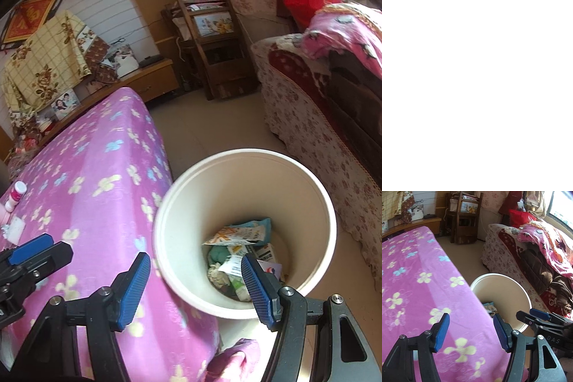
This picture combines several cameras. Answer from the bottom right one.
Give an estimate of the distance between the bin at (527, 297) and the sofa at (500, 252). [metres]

roughly 0.481 m

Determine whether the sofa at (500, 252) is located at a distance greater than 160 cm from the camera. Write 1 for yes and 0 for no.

0

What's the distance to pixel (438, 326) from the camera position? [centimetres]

roughly 8.2 cm

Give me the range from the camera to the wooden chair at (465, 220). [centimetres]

roughly 116.5 cm

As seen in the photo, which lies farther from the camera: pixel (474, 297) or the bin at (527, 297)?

the bin at (527, 297)

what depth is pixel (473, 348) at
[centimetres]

roughly 12.5 cm

